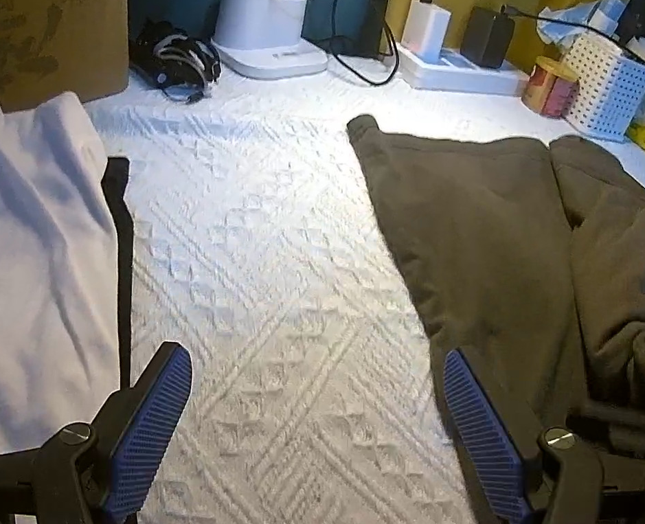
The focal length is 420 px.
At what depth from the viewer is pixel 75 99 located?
195 mm

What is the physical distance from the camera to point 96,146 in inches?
7.87

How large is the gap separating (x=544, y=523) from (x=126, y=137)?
0.294 m

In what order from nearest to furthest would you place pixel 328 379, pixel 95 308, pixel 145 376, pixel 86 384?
pixel 145 376, pixel 86 384, pixel 95 308, pixel 328 379

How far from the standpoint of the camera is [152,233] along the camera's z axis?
0.688 feet

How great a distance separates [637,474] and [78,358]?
6.97 inches

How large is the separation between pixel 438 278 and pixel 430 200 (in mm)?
57

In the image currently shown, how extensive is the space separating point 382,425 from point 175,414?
9.5 centimetres

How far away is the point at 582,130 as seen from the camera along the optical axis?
42.8cm

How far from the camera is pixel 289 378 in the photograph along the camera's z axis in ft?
0.572

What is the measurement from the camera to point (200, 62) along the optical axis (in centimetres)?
29.8

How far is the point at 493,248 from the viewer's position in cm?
22.9

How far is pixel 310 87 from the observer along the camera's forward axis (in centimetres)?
35.8

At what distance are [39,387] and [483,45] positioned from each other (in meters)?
0.501

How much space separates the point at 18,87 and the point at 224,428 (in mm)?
266

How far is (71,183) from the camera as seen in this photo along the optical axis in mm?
181

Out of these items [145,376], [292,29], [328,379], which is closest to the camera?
[145,376]

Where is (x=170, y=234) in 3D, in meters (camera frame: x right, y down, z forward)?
(-0.080, -0.014, 0.212)

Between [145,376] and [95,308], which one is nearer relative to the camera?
[145,376]

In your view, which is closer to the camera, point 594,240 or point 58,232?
point 58,232

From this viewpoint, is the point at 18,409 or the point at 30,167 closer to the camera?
the point at 18,409

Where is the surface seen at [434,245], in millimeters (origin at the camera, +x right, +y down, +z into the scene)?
(62, -9, 227)

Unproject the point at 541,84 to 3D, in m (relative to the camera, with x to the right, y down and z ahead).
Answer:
(0.260, -0.207, 0.418)
